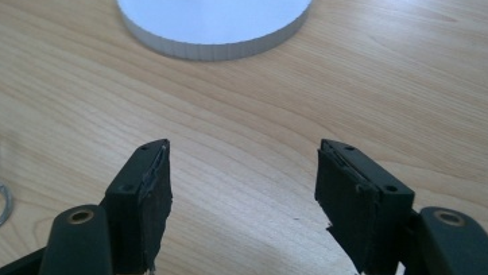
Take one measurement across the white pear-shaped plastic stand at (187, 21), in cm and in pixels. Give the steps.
Actual span ~ 14.2 cm
Edge pixels: (124, 21), (303, 21)
Apparent span = 303 - 124 = 179 px
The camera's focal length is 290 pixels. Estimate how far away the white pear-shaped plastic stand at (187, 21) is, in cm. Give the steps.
Depth = focal length * actual span / apparent span = 290 * 14.2 / 179 = 23.0 cm
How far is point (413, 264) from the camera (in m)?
0.07
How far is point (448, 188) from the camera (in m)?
0.17
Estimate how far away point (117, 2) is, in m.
0.24
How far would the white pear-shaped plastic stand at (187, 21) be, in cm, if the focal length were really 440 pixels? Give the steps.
Depth = focal length * actual span / apparent span = 440 * 14.2 / 179 = 34.9 cm
